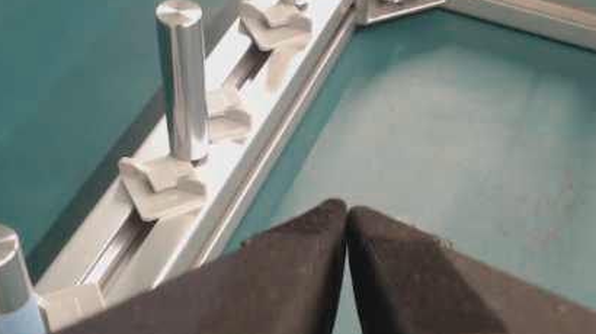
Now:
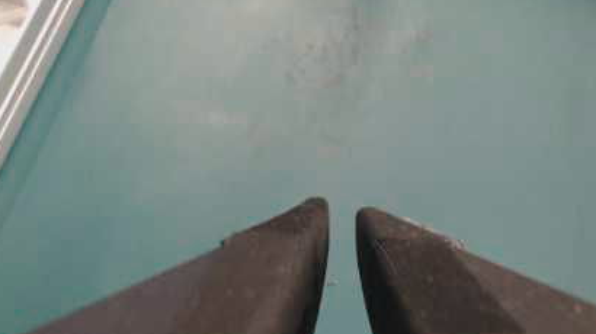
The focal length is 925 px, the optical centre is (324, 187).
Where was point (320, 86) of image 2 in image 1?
[533, 240]
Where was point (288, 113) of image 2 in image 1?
[500, 265]
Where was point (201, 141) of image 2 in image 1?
hidden
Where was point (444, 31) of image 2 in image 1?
out of view
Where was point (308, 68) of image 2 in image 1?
[520, 221]
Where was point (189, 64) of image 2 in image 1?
[396, 205]
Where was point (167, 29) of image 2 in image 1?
[374, 168]
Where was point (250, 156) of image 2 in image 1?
hidden
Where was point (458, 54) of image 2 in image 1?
out of view
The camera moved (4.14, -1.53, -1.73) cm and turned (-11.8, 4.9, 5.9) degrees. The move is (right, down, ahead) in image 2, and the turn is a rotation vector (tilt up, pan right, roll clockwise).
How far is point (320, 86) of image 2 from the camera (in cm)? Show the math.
Same point in image 1: (533, 240)
Lens distortion: small
Corrected for the turn = (533, 240) rotated by (11.8, -4.9, -5.9) degrees = (448, 32)
Parallax in x = 448 - 320 = 128 px
Pixels from centre = 448 - 324 = 124 px
Depth = (focal length * move right - pixels from centre * move ahead) / parallax = (925 * 4.14 - 124 * (-1.73)) / 128 = (3829.5 - (-214.52)) / 128 = 4044.02 / 128 = 31.6 cm
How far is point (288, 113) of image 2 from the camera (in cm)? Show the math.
Same point in image 1: (500, 265)
Lens distortion: small
Corrected for the turn = (500, 265) rotated by (11.8, -4.9, -5.9) degrees = (417, 60)
Parallax in x = 417 - 288 = 129 px
Pixels from centre = 417 - 324 = 93 px
Depth = (focal length * move right - pixels from centre * move ahead) / parallax = (925 * 4.14 - 93 * (-1.73)) / 129 = (3829.5 - (-160.89)) / 129 = 3990.39 / 129 = 30.9 cm
